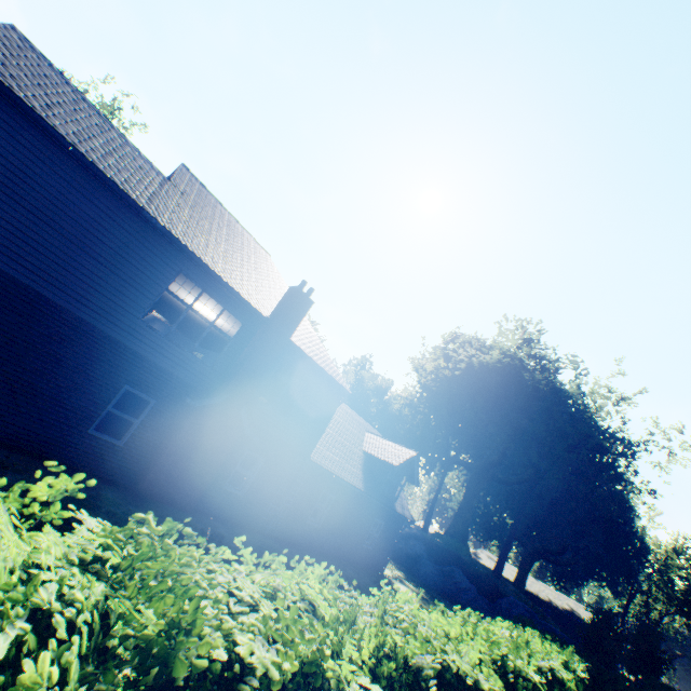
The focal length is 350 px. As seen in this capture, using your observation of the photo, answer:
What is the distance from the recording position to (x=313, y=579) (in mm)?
5160

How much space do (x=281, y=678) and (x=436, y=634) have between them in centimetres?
371

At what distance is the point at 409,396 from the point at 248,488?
45.5 m

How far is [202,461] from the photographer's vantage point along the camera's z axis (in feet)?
38.1

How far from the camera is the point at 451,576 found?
27.5m

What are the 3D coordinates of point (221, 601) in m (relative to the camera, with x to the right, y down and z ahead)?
(-0.94, 1.94, 2.62)

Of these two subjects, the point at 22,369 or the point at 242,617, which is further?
the point at 22,369

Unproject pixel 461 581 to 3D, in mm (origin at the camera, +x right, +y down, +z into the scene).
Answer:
(9149, 18596, 27234)

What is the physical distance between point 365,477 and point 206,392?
11239 mm

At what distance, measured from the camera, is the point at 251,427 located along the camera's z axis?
1251 centimetres

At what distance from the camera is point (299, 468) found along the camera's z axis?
1530 cm

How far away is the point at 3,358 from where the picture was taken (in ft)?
27.9

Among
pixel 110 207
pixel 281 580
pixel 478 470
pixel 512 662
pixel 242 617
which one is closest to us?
pixel 242 617

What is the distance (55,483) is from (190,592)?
173cm

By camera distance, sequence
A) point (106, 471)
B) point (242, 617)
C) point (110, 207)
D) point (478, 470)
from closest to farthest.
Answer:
point (242, 617)
point (110, 207)
point (106, 471)
point (478, 470)

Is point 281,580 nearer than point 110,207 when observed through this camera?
Yes

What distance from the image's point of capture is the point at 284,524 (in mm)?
15109

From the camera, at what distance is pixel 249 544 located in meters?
12.0

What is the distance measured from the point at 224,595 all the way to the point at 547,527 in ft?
198

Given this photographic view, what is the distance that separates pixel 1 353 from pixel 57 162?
4.97 meters

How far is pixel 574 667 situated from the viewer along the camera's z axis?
1147 cm

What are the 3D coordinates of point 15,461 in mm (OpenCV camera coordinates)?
(-7544, 2655, 7902)

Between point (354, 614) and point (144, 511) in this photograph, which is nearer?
point (354, 614)
